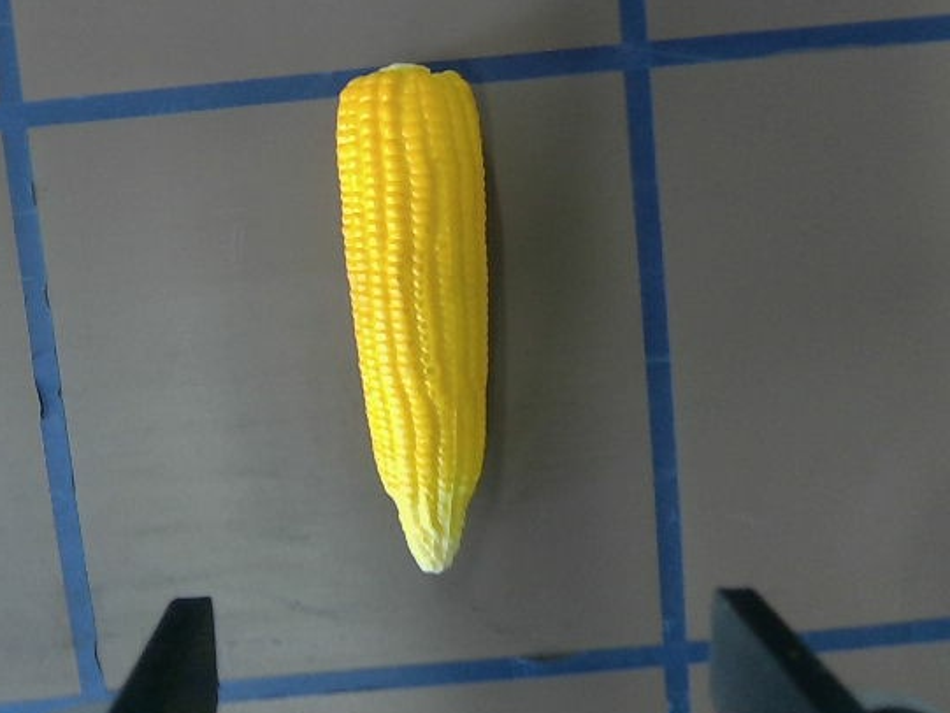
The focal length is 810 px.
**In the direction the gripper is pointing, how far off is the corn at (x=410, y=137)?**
11.6cm

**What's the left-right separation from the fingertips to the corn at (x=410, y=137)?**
left: 0.7cm

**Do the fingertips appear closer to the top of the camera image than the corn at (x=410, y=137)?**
no

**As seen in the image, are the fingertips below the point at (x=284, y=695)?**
no

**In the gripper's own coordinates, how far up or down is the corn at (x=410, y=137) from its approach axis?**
up: 10.6cm

